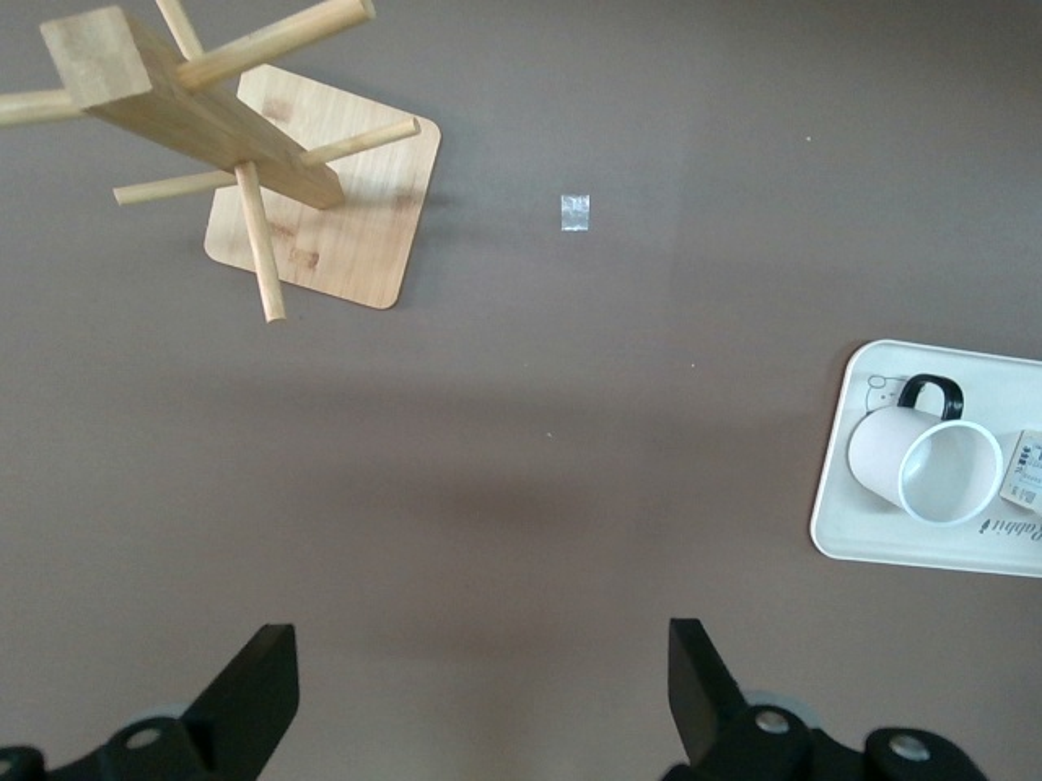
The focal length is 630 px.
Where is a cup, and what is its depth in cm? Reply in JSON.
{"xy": [932, 464], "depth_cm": 61.2}
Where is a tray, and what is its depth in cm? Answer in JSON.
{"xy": [858, 527], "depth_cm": 62.3}
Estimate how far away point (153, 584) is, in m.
0.570
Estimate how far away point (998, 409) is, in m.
0.616
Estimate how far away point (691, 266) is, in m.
0.561
